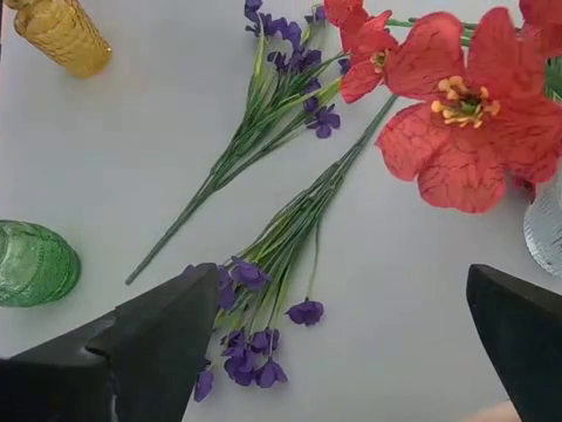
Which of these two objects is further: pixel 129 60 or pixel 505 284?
pixel 129 60

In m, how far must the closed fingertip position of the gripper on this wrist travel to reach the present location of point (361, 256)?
0.216

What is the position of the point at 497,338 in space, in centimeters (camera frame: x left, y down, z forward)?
(-5.3, 3.1, 8.8)

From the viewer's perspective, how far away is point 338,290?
0.312 m

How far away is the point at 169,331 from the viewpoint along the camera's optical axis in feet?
0.255

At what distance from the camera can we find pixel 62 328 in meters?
0.367

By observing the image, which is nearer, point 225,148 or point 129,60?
point 225,148

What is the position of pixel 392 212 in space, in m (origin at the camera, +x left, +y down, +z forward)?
(-0.098, 0.001, 0.325)

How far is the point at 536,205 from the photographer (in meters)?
0.276

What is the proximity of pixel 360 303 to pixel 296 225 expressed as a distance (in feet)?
0.273

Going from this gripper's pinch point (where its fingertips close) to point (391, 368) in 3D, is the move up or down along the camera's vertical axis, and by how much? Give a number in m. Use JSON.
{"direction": "down", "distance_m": 0.100}

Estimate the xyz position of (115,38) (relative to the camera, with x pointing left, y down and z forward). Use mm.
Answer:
(213, -223, 504)

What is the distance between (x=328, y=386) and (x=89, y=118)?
0.397 metres

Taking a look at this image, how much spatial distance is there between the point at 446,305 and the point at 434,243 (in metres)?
0.051

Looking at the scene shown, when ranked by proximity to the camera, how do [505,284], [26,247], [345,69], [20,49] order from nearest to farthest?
[505,284]
[26,247]
[345,69]
[20,49]

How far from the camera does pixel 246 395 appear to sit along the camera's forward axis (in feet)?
0.984

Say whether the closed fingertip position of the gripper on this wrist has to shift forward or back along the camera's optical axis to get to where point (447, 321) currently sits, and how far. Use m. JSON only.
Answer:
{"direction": "forward", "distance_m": 0.172}

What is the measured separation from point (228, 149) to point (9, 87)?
34.4 centimetres

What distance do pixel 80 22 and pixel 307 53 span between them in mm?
267

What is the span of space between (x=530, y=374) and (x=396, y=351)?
222 millimetres

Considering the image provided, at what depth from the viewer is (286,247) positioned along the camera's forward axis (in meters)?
0.323

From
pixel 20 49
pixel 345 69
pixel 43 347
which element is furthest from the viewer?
pixel 20 49

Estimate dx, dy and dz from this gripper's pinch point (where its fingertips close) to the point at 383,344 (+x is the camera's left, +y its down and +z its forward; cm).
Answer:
(-6.0, 8.4, 17.9)

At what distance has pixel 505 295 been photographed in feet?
0.278

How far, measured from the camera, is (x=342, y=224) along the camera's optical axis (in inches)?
13.08

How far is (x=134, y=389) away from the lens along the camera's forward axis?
0.218ft
